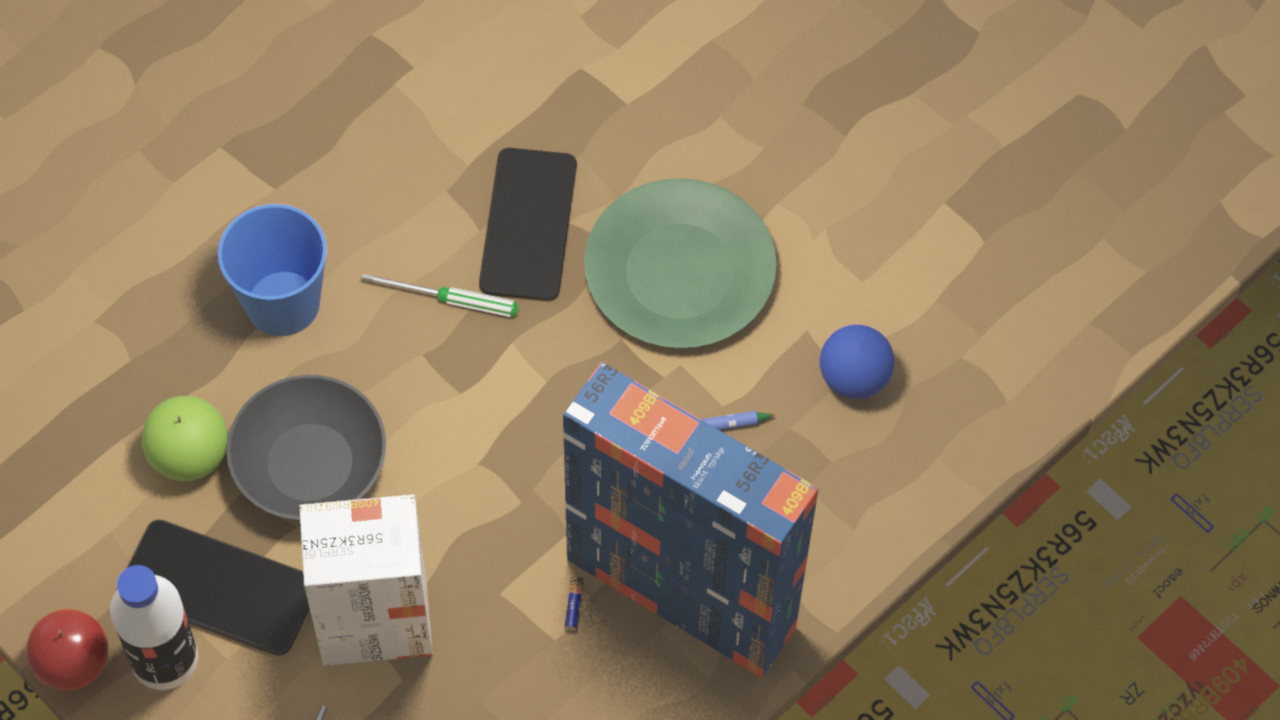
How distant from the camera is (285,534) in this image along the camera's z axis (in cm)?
245.7

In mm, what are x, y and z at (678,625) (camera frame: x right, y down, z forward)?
(31, 216, 2420)

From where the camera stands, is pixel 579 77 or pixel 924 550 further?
pixel 579 77

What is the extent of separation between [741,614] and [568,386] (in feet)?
0.994

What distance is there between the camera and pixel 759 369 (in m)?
2.529

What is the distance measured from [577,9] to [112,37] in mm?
418

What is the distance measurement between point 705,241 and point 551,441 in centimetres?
23.0

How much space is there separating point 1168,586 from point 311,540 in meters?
1.318

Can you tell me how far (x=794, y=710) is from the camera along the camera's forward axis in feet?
10.543

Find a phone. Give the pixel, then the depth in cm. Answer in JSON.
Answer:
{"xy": [227, 586], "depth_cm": 242.7}

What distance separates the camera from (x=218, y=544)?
2443mm

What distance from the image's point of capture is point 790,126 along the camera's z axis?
2635 mm

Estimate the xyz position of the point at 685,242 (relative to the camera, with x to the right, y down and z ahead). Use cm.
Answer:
(3.9, -10.2, 257.8)

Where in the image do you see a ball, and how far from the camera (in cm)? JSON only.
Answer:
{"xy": [857, 361], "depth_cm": 246.7}

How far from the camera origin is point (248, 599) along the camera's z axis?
2.422 meters

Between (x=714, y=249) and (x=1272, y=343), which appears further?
(x=1272, y=343)

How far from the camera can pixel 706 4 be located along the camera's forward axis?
269.1 cm

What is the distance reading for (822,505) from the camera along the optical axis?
2.474 metres

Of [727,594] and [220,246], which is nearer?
[727,594]
